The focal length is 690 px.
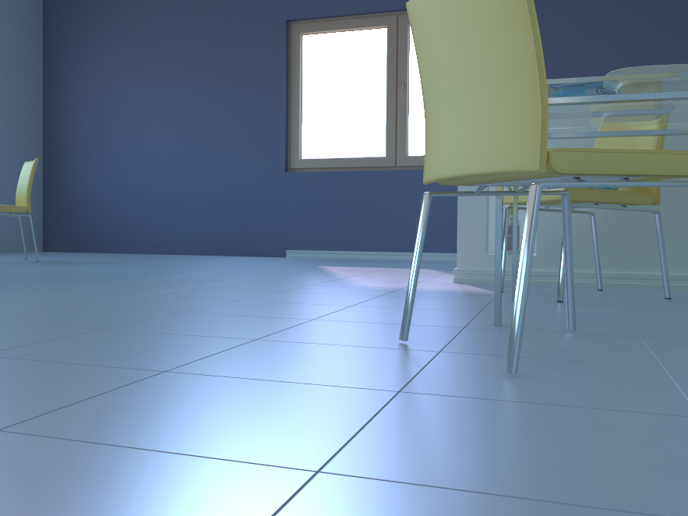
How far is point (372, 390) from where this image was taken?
1.01 meters

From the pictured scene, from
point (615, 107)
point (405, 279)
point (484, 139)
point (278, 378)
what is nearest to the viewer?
point (278, 378)

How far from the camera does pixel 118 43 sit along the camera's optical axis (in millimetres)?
6186

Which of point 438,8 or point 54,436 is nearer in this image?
point 54,436

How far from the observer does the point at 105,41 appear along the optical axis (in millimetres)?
6228

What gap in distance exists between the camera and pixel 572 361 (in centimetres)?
126

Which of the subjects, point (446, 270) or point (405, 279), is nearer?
point (405, 279)

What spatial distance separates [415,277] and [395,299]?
916 millimetres

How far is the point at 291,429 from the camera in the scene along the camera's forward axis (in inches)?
31.8

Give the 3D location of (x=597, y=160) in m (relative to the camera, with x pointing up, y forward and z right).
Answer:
(0.16, 1.17, 0.43)

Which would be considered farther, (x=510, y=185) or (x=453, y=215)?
(x=453, y=215)

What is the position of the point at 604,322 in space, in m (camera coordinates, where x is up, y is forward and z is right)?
(-0.17, 1.82, 0.68)

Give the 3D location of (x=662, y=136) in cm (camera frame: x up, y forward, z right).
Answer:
(42, 243, 111)

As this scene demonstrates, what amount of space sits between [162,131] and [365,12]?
80.9 inches

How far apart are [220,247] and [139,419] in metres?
5.18

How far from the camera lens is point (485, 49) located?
1198 mm

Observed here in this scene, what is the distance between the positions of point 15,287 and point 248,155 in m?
3.37

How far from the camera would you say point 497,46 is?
1.17 m

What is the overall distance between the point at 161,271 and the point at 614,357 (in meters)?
2.83

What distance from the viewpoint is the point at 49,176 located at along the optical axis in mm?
6460

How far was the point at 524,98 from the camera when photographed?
1146 millimetres

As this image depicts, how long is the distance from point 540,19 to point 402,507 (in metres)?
5.12

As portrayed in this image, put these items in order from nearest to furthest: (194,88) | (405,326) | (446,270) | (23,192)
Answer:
(405,326), (446,270), (23,192), (194,88)
